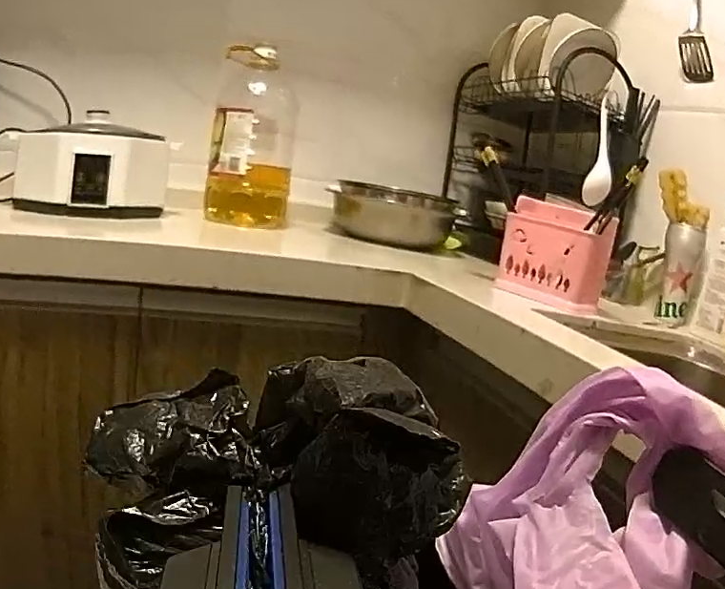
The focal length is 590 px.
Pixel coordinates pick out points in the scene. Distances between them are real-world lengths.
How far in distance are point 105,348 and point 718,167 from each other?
1.051 meters

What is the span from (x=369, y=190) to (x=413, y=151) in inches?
11.73

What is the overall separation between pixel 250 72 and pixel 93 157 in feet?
1.096

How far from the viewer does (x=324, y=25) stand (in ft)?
3.966

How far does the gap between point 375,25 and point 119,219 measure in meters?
0.774

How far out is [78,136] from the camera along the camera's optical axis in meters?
0.804

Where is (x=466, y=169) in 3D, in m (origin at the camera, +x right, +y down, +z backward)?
(0.254, -0.302, -1.371)

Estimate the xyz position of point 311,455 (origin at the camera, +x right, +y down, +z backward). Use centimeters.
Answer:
(-1.0, 3.3, -11.5)

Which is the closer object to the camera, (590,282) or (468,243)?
(590,282)

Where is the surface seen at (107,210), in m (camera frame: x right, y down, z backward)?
(-0.408, -0.145, -0.874)

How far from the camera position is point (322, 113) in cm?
125.0

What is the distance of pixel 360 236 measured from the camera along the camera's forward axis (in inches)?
44.86

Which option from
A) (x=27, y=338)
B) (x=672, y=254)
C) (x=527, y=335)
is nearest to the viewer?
(x=527, y=335)

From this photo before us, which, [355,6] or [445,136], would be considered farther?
[445,136]

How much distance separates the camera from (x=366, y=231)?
44.07 inches

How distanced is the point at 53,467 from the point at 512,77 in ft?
3.590

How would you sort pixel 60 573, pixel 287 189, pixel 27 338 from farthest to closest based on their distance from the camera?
pixel 287 189, pixel 60 573, pixel 27 338

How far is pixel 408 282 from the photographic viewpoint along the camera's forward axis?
753mm

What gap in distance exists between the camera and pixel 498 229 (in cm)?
121.6

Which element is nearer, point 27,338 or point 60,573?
point 27,338

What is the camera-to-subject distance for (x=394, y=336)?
799 millimetres

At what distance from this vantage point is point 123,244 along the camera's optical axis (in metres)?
0.632

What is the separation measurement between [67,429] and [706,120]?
1.188 meters
